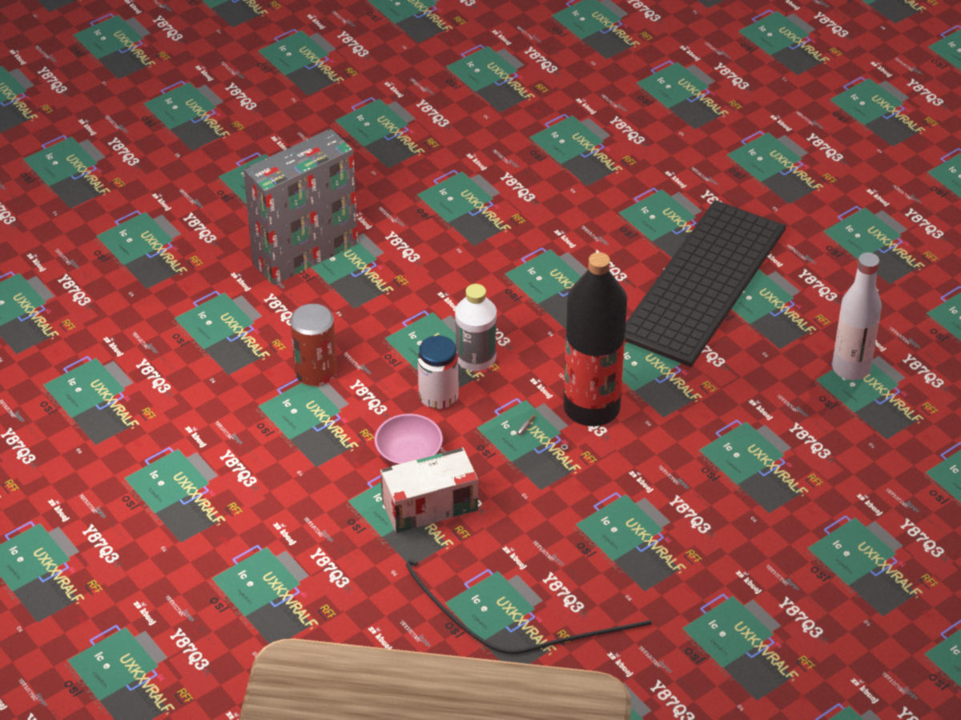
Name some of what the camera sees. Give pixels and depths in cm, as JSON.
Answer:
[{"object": "bottle", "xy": [476, 330], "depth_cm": 363.6}]

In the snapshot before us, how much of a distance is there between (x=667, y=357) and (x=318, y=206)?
604 mm

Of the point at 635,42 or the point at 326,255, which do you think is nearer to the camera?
the point at 326,255

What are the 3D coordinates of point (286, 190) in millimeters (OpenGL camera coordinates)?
(-303, 266, -3711)

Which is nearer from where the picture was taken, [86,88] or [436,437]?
[436,437]

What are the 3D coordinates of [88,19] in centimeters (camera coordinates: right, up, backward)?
(-71.0, 61.7, -430.6)

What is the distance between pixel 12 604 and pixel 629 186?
1273mm

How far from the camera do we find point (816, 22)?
4.301 m

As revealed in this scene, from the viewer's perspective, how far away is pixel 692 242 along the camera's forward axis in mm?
3877

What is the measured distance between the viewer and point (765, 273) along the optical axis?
3852mm

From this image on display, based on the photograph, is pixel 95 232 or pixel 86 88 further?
pixel 86 88

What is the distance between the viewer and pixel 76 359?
12.200 ft

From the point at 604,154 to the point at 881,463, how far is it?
0.802 meters

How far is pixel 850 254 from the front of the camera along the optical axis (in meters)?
3.882

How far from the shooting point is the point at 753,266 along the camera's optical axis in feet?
12.606

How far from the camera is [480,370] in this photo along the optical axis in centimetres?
370.2

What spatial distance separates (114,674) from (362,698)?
0.698 m

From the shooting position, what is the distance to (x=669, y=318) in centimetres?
375.8
